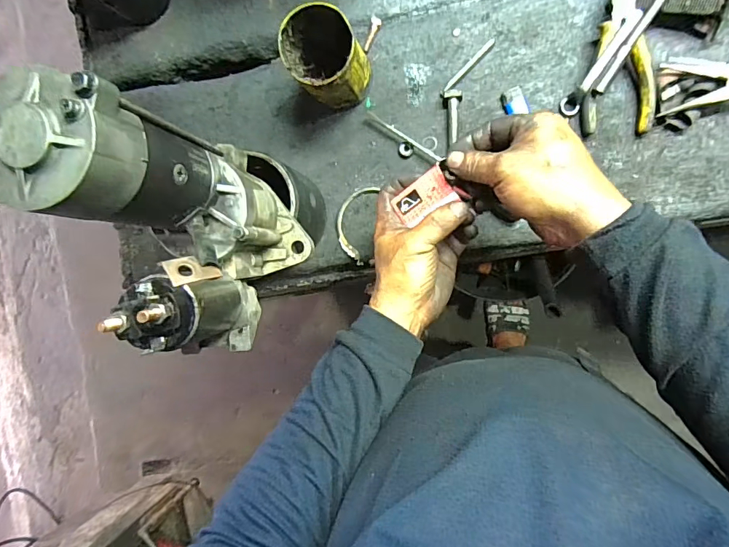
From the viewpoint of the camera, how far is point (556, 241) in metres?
0.33

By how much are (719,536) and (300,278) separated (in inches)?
17.89

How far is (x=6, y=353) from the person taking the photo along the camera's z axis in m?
1.73

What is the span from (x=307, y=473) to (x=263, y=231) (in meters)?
0.20

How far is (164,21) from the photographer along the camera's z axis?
0.54 metres

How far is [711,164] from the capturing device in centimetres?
45.3

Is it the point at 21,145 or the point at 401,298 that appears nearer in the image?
the point at 21,145

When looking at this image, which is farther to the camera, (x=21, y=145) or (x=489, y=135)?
(x=489, y=135)

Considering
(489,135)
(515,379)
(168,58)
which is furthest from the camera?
(168,58)

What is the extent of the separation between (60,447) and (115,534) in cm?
69.9

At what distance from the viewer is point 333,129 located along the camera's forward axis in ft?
1.75

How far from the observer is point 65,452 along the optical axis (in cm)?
158.0

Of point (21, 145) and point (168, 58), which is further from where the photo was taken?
point (168, 58)

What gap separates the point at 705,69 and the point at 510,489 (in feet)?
1.49

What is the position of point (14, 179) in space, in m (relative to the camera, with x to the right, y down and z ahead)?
(-0.190, -0.051, 0.238)

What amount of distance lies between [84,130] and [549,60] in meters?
0.46

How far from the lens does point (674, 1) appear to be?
0.42m

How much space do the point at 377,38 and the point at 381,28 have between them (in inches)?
0.50

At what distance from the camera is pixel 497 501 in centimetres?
24.3

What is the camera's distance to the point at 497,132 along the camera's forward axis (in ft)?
1.17

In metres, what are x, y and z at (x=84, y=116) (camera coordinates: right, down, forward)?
(-0.147, -0.082, 0.230)

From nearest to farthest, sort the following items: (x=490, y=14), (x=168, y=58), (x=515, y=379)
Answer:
(x=515, y=379)
(x=490, y=14)
(x=168, y=58)

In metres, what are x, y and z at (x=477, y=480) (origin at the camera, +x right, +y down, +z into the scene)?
(0.067, 0.123, 0.254)
